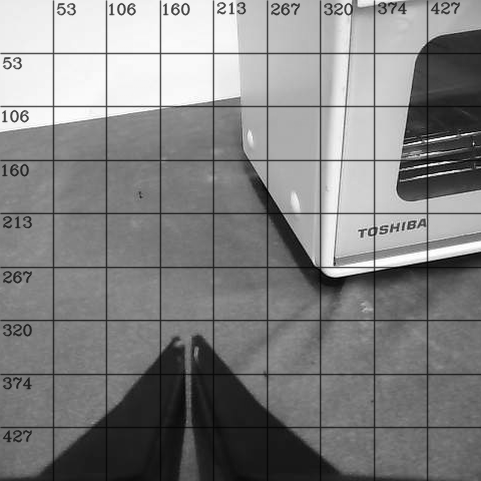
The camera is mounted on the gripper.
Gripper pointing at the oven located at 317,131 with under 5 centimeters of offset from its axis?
No
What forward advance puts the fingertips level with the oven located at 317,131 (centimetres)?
13.3 centimeters
